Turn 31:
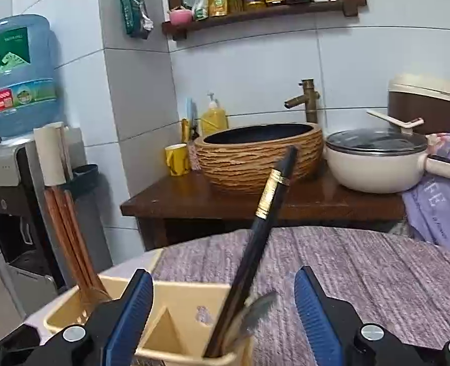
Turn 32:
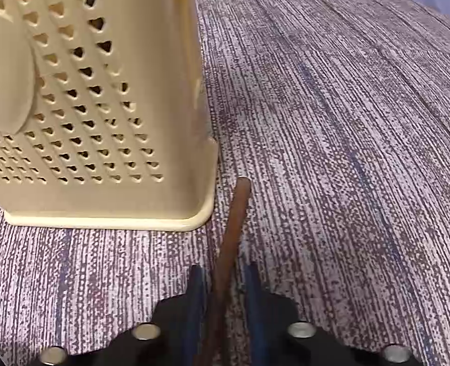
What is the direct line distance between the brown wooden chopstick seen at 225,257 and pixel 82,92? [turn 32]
About 0.091 metres apart.

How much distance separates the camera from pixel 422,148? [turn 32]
It's 0.167 metres away.

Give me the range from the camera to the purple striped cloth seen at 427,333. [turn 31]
I'd estimate 0.283 metres.

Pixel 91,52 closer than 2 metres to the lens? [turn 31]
Yes.

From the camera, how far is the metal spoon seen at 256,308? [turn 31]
The depth is 0.156 metres.

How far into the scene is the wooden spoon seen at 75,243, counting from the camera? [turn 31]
I'd say 0.234 metres.

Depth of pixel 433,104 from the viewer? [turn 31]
Estimated at 0.732 metres.

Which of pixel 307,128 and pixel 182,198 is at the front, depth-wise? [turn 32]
Pixel 182,198 is closest.

